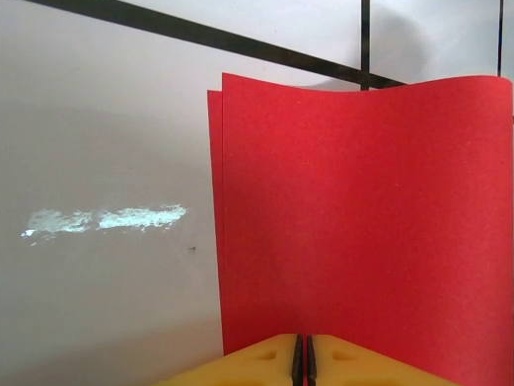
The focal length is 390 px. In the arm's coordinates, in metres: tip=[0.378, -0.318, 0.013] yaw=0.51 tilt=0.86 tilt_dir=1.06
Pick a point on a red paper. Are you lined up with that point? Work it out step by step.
Red paper: pixel (365, 202)
Where the gripper would land, going straight down: (287, 344)
Error right in the image ≈ 0.019 m
Error up in the image ≈ 0.035 m
Image right, in the arm's axes = (cos(yaw), sin(yaw)) = (cos(0.51), sin(0.51)) = (0.873, 0.488)
Image up, in the arm's axes = (-sin(yaw), cos(yaw)) = (-0.488, 0.873)
Move = error right · image right + error up · image up = 0.019 · (0.873, 0.488) + 0.035 · (-0.488, 0.873) = (0.000, 0.040) m
Target = tip + move = (0.378, -0.318) + (0.000, 0.040) = (0.378, -0.278) m
Length of the move = √(0.000² + 0.040²) = 0.040 m
Lined up (within 0.02 m)? 0.040 ≥ 0.02, so no
